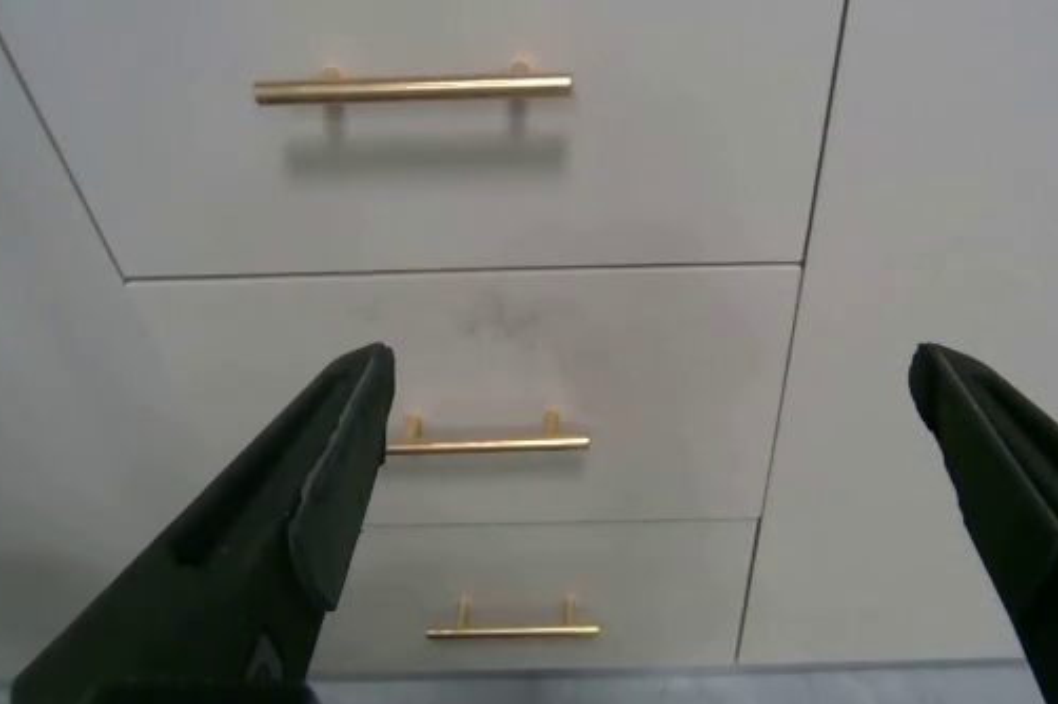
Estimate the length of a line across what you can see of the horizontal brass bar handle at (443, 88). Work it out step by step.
Actual size ≈ 14.3 cm
Endpoints: (253, 93), (572, 85)
Size in pixels = √((572 - 253)² + (93 - 85)²) = 319 px
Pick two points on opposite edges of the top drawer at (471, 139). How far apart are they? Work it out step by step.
Actual size ≈ 38.5 cm
Endpoints: (57, 139), (818, 139)
Size in pixels = 818 - 57 = 761 px
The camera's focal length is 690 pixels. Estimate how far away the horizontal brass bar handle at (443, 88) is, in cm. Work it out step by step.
Depth = focal length · actual size / size in pixels = 690 · 14.3 / 319 = 30.9 cm
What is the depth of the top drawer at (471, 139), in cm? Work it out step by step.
Depth = focal length · actual size / size in pixels = 690 · 38.5 / 761 = 34.9 cm
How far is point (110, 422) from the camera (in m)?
0.473
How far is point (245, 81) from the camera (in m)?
0.324
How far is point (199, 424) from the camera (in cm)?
47.4
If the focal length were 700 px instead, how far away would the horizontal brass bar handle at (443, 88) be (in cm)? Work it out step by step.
Depth = focal length · actual size / size in pixels = 700 · 14.3 / 319 = 31.4 cm
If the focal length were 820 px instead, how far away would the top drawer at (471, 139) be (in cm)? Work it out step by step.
Depth = focal length · actual size / size in pixels = 820 · 38.5 / 761 = 41.5 cm
